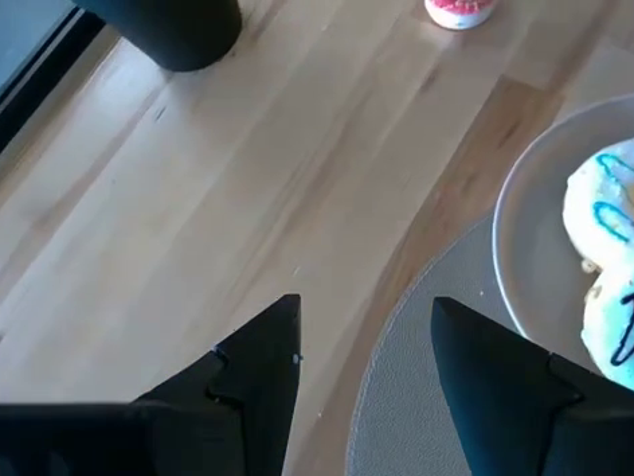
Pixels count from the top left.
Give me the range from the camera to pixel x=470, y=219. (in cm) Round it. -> About 26 centimeters from the camera.
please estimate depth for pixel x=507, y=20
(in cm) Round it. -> I'd estimate 30 centimeters.
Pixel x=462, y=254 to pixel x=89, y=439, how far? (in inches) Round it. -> I'd say 10 inches.
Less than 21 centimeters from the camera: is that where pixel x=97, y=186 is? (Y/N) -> N
